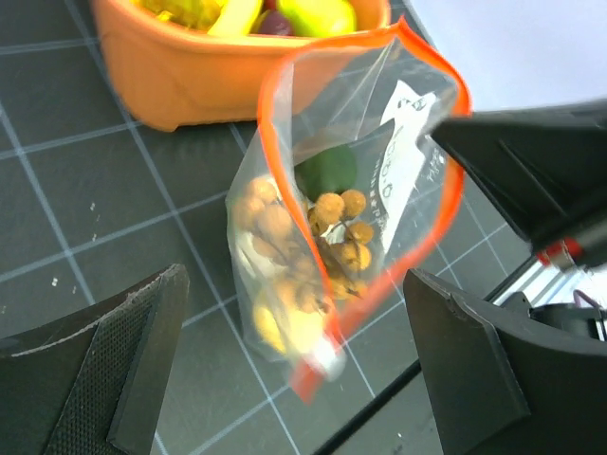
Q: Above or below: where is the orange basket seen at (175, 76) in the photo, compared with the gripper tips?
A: Above
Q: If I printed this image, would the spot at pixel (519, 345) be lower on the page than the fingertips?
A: Yes
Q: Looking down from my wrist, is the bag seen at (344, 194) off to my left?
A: No
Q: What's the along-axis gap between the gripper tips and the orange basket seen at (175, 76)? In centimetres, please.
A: Approx. 21.7cm
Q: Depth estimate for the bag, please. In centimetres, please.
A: Approx. 24.9cm
